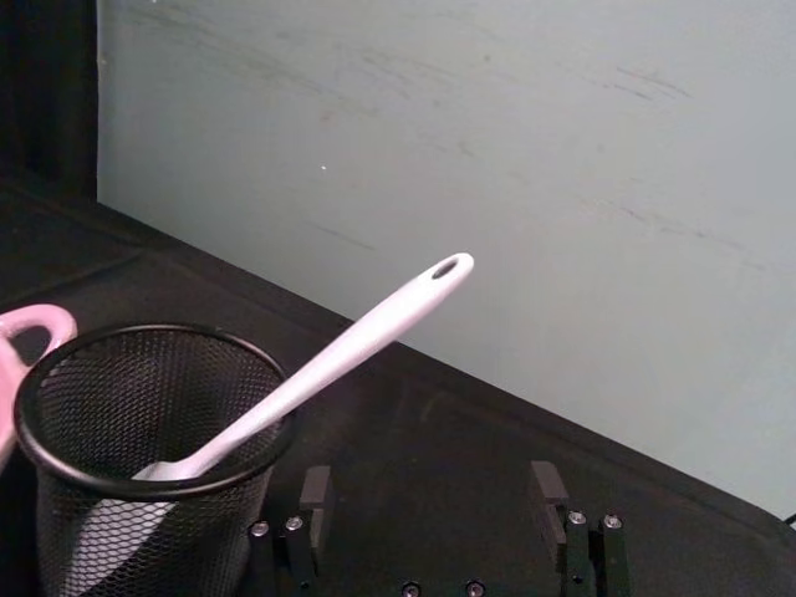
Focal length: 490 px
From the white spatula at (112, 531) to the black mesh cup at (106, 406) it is 6.9 cm.
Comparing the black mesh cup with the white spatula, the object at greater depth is the black mesh cup.
